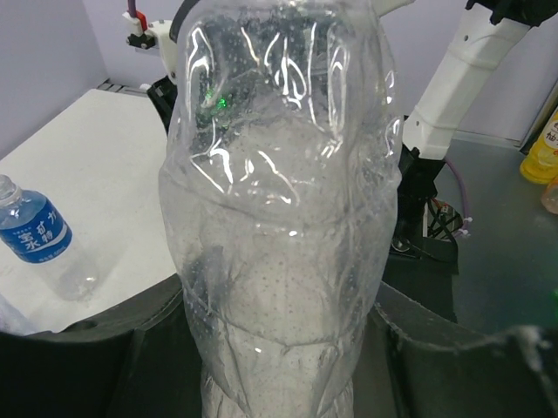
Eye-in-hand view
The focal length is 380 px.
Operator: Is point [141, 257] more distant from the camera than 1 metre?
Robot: No
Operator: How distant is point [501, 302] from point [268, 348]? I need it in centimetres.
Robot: Around 56.2 centimetres
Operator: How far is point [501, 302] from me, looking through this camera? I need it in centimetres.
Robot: Around 53.1 centimetres
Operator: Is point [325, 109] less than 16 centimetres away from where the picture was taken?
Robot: Yes
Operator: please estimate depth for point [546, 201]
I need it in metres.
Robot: Around 0.652 metres
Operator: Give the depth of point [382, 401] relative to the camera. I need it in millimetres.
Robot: Around 73 millimetres
